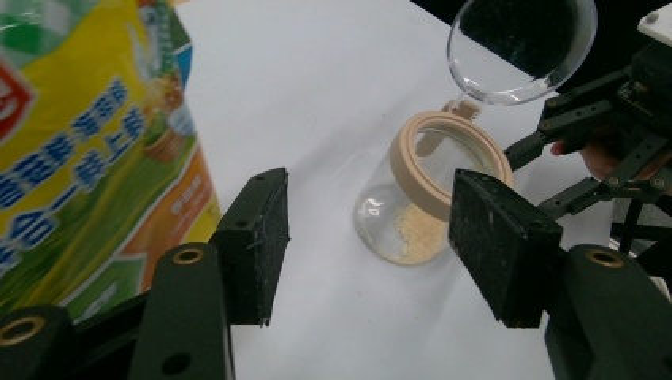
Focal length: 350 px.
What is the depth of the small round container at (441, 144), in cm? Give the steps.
Real size ≈ 11.9 cm
Edge pixels: (366, 243), (482, 130)
Size in pixels = sqrt((482 - 366)^2 + (243 - 130)^2) = 162 px
Distance = focal length * real size / size in pixels = 350 * 11.9 / 162 = 25.7 cm
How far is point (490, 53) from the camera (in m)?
0.22
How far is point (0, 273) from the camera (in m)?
0.07
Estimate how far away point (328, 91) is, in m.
0.35
